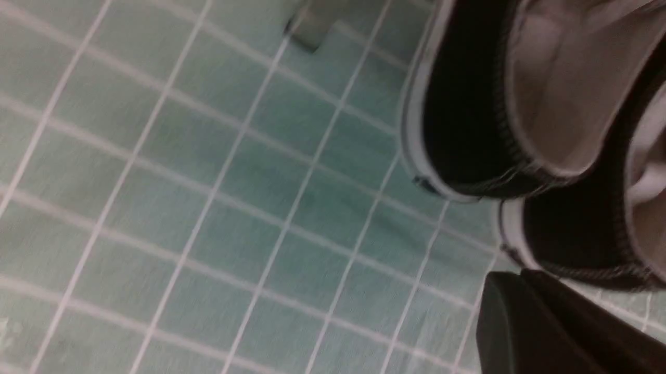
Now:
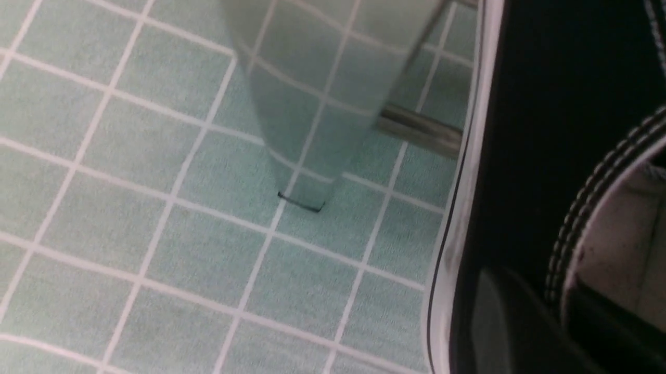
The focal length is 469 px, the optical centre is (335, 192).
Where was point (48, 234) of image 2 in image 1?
[92, 37]
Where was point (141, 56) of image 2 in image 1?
out of view
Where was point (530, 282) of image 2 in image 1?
on the gripper
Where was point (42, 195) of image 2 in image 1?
[88, 4]
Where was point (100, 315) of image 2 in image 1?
[134, 109]
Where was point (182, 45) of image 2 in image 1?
out of view
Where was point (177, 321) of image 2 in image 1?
[197, 123]
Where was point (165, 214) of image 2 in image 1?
[194, 33]
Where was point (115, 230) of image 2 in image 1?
[149, 43]
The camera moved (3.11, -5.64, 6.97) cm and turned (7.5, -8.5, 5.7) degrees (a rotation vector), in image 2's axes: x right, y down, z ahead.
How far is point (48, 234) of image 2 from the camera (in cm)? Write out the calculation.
Match in image 1: (92, 37)
Lens distortion: small
Corrected for the turn = (92, 37) rotated by (-7.5, 8.5, -5.7) degrees = (170, 129)
Disparity in x = 170 − 48 = 122 px
Pixels from centre = 170 − 335 = -165 px
Depth = (focal length × move right − pixels from centre × move ahead) / disparity = (469 × 3.11 − (-165) × 6.97) / 122 = (1458.59 − (-1150.05)) / 122 = 2608.64 / 122 = 21.4 cm
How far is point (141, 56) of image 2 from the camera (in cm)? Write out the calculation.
Match in image 1: out of view, so can't triangulate
Depth by eye ≈ 22.8 cm
